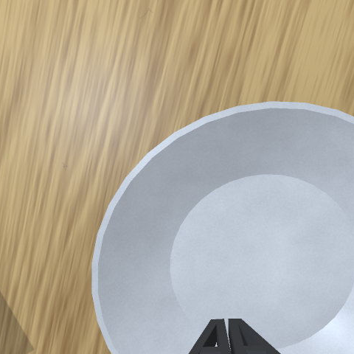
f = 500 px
**Question:** Can you tell if the plate at (x=273, y=238) is more than 4.2 inches away from the camera?
**Answer:** Yes

**Question:** What depth does the camera see the spot at (x=14, y=150) at? Roughly is fine. Answer in a sentence.
**Answer:** The distance from the camera to the spot at (x=14, y=150) comes out to 10 inches.

**Question:** I need to know: is the spot at (x=212, y=122) nearer the camera than the spot at (x=289, y=269) is?
**Answer:** Yes

**Question:** What's the range from the camera to the spot at (x=16, y=152)? Roughly is fine. Answer in a sentence.
**Answer:** The distance between the lens and the spot at (x=16, y=152) is 10 inches.

**Question:** From where this photo was taken, how far away is the spot at (x=318, y=193)? Roughly is fine. Answer in a sentence.
**Answer:** The z-distance from the camera to the spot at (x=318, y=193) is 10 inches.

**Question:** How far from the plate at (x=273, y=238) is the spot at (x=16, y=152)? Roughly is fine. Answer in a sentence.
**Answer:** The actual distance between the spot at (x=16, y=152) and the plate at (x=273, y=238) is close to 5 inches.

